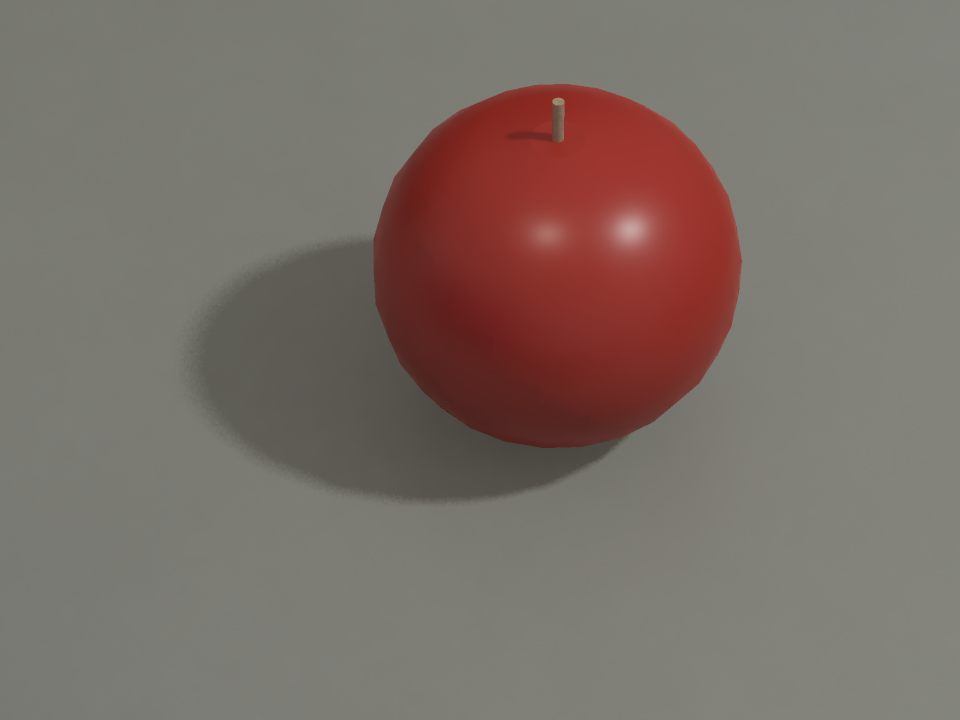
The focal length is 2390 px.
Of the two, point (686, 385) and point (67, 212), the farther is point (67, 212).
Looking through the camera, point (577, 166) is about 19.7 inches away.
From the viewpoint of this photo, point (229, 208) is 23.7 inches away.
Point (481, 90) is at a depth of 24.9 inches.
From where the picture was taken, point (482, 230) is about 19.5 inches away.
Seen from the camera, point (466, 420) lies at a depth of 20.6 inches.
